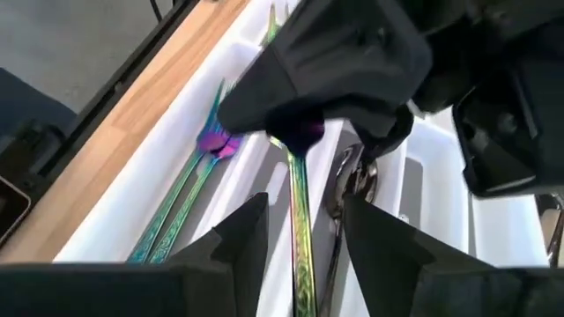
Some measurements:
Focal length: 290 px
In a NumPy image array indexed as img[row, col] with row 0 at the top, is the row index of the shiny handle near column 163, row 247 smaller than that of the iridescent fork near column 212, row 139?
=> no
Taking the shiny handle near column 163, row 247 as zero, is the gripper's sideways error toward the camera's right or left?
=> right
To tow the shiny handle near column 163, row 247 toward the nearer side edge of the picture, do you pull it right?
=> no
